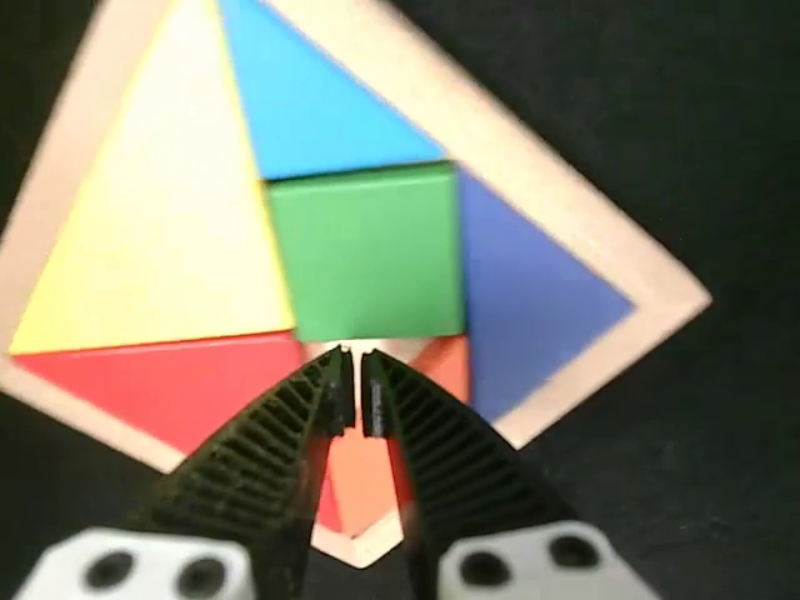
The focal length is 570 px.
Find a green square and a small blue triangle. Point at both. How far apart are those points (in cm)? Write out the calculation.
Green square: at (368, 238), depth ≈ 11.6 cm
Small blue triangle: at (315, 121), depth ≈ 10.8 cm
Difference in the image plane ≈ 2.3 cm
Depth difference = 11.6 - 10.8 = 0.8 cm
Straight-line distance = √(difference in the image plane² + depth difference²) = √(2.3² + 0.8²) = 2.4 cm
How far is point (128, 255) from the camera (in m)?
0.124
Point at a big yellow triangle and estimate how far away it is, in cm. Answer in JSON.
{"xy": [165, 255], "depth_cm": 12.4}
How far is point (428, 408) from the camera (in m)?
0.108
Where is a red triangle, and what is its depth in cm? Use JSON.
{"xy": [173, 390], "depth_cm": 14.2}
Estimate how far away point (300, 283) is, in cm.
12.2
